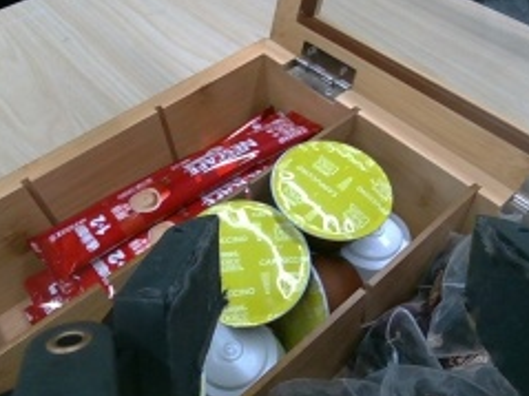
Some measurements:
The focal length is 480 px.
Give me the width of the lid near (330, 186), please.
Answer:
I'd say 5.2 cm.
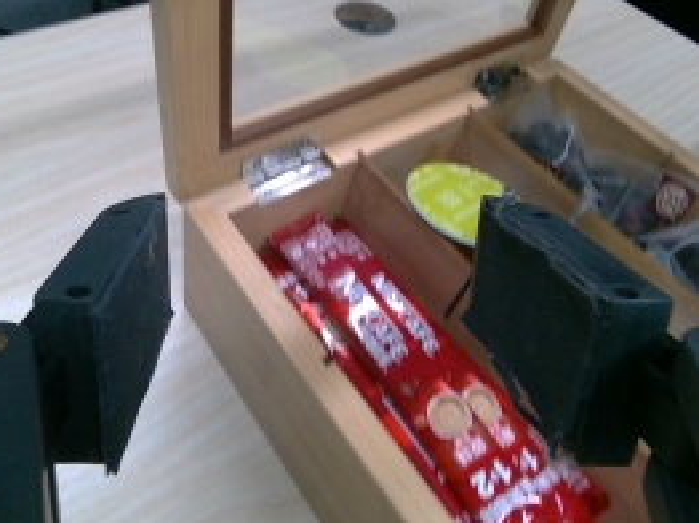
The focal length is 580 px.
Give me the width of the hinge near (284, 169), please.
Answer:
I'd say 1.9 cm.
